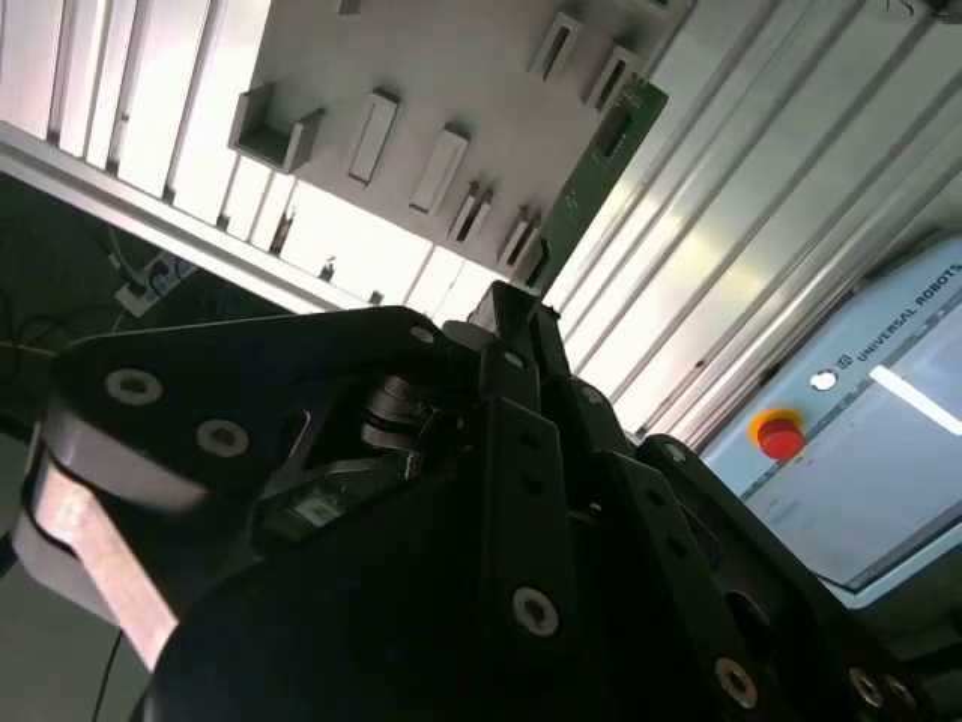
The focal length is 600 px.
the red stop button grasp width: 2.9 centimeters
